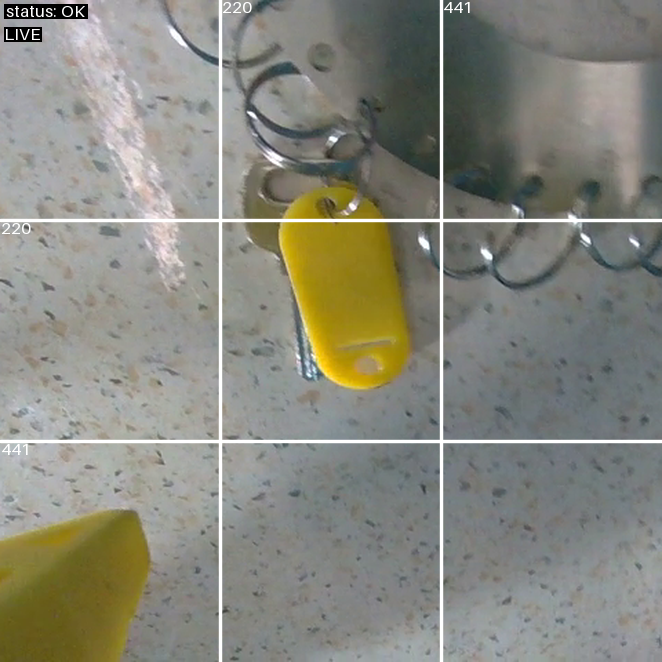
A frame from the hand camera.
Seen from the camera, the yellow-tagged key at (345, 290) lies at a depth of 0.114 metres.
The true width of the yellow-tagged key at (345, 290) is 0.022 metres.
